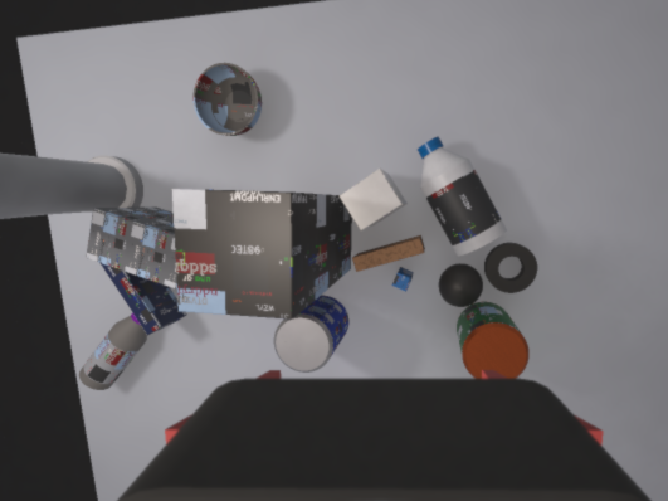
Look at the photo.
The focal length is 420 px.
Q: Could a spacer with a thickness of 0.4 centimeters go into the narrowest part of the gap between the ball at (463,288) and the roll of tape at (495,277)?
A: Yes.
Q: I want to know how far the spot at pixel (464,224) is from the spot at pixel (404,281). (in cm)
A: Approx. 10.2 centimeters.
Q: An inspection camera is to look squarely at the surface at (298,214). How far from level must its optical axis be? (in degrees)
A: Approx. 0 deg.
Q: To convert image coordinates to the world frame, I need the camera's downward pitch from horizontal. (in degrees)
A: Approx. 76 deg.
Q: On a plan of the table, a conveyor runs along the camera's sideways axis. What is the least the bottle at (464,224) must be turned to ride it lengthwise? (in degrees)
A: Approx. 59 deg.
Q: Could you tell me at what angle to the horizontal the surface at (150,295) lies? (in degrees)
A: Approx. 90 deg.
